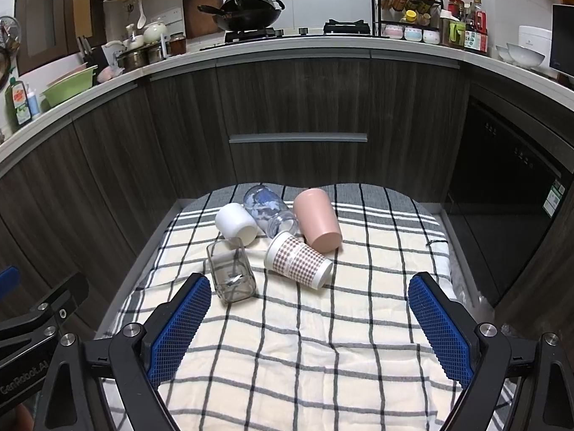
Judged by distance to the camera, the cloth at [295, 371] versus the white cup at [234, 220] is closer.
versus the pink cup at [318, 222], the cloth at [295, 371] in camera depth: closer
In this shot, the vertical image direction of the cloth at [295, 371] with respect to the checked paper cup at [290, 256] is down.
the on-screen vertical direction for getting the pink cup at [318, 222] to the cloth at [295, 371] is down
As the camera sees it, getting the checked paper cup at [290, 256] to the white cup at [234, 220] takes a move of 11 centimeters to the left, 5 centimeters up and 7 centimeters forward.
